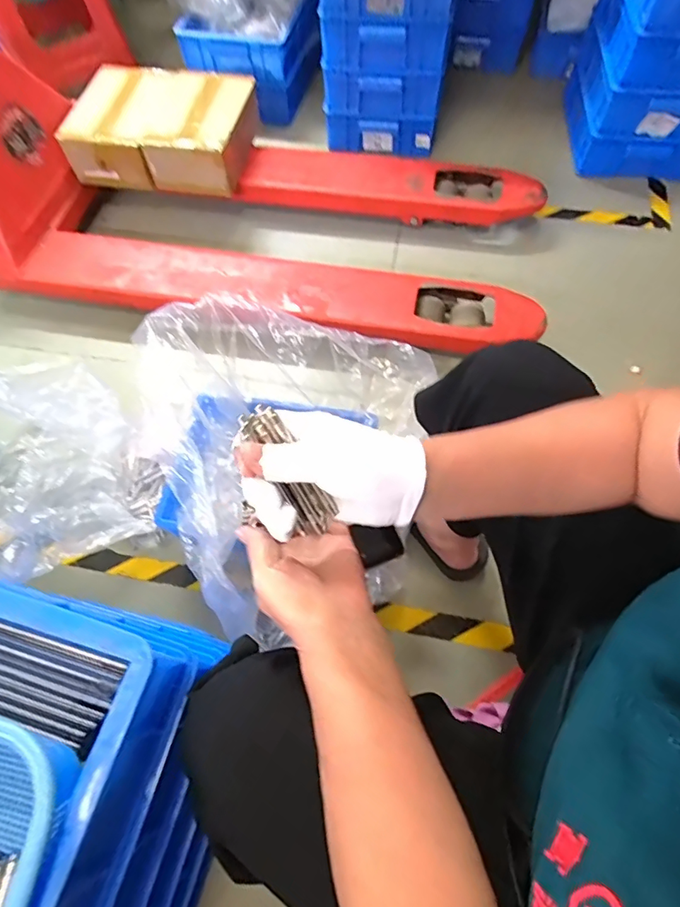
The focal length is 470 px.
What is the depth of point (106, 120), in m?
1.082
